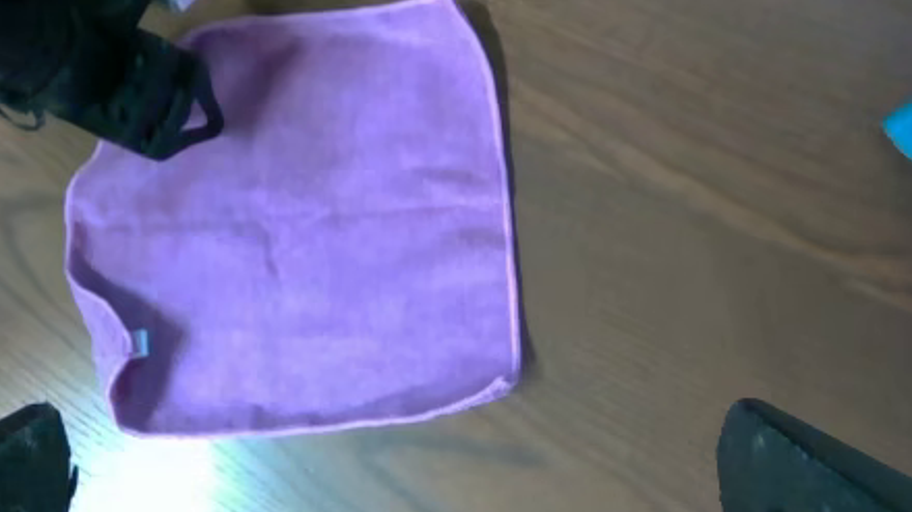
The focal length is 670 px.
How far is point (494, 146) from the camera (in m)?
0.45
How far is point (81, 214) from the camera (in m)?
0.47
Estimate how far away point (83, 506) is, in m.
0.42
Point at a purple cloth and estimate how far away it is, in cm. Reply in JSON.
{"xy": [291, 260], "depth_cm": 44.6}
